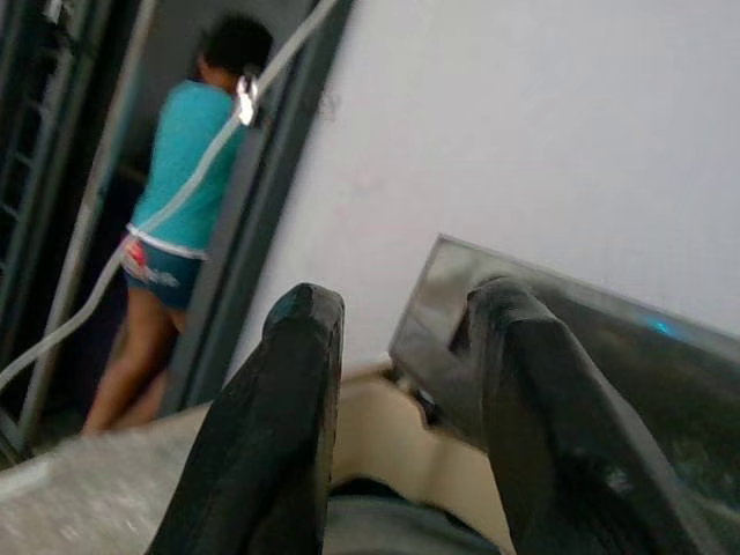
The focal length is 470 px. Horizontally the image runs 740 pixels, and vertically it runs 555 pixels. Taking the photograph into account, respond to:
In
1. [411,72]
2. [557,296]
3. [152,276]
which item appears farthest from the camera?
[152,276]

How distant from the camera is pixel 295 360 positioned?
0.218 feet

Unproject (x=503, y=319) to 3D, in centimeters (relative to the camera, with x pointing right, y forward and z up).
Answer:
(2.3, 8.0, -0.8)

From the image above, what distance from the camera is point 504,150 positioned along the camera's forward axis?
1.764ft

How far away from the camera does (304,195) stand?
68.3cm

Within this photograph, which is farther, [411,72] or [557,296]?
[411,72]

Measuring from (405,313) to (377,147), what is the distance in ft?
0.929

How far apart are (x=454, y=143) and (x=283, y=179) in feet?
0.857

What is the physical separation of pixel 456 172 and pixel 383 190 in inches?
4.01

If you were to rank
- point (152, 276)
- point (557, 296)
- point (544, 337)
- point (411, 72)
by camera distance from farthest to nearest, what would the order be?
1. point (152, 276)
2. point (411, 72)
3. point (557, 296)
4. point (544, 337)

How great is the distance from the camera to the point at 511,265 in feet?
1.286

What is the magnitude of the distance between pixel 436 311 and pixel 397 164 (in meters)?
0.266

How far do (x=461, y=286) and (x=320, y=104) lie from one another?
39.7cm

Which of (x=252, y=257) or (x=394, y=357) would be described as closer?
(x=394, y=357)

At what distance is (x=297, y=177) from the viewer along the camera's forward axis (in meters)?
0.690

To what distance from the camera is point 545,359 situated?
0.222 ft

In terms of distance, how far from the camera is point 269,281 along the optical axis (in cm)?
72.8

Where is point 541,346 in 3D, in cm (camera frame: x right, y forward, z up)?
(2.6, 7.0, -1.1)

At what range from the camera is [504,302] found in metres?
0.087

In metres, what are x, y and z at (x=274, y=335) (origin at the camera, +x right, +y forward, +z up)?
(-0.015, 0.072, -0.010)

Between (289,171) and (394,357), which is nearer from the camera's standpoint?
(394,357)

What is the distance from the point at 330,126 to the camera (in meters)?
0.662

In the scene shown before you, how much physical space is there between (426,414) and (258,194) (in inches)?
17.16
